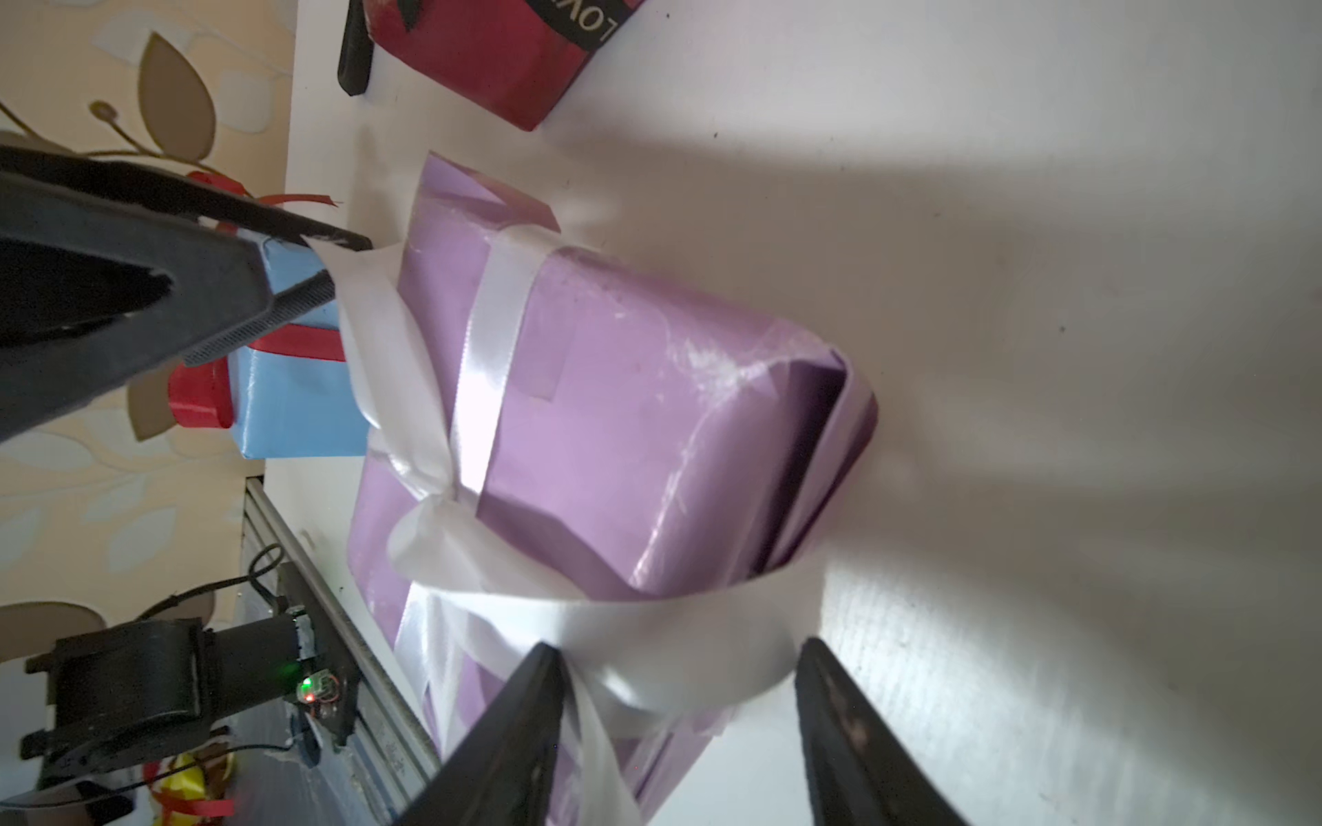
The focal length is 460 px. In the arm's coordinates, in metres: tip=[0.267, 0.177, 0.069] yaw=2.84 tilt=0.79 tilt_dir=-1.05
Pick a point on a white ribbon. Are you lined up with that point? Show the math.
White ribbon: at (516, 612)
Going straight down, the gripper lands at: (674, 668)
Offset right in the image ~ -0.020 m
Offset up in the image ~ 0.014 m
Image right, in the arm's axes = (cos(yaw), sin(yaw)) = (cos(2.84), sin(2.84)) = (-0.955, 0.297)
Image up, in the arm's axes = (-sin(yaw), cos(yaw)) = (-0.297, -0.955)
Move = offset right * image right + offset up * image up = -0.020 * (-0.955, 0.297) + 0.014 * (-0.297, -0.955) = (0.015, -0.019) m
New position = tip + move = (0.267, 0.177) + (0.015, -0.019) = (0.282, 0.158) m
Distance to move = sqrt(0.015**2 + (-0.019)**2) = 0.024 m
Lined up (within 0.02 m)? 0.024 >= 0.02, so no
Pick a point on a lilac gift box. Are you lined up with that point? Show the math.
Lilac gift box: at (690, 420)
Going straight down, the gripper lands at: (674, 668)
Offset right in the image ~ 0.009 m
Offset up in the image ~ 0.048 m
Image right, in the arm's axes = (cos(yaw), sin(yaw)) = (cos(2.84), sin(2.84)) = (-0.955, 0.297)
Image up, in the arm's axes = (-sin(yaw), cos(yaw)) = (-0.297, -0.955)
Move = offset right * image right + offset up * image up = 0.009 * (-0.955, 0.297) + 0.048 * (-0.297, -0.955) = (-0.023, -0.043) m
New position = tip + move = (0.267, 0.177) + (-0.023, -0.043) = (0.244, 0.134) m
Distance to move = sqrt((-0.023)**2 + (-0.043)**2) = 0.049 m
Lined up (within 0.02 m)? 0.049 >= 0.02, so no
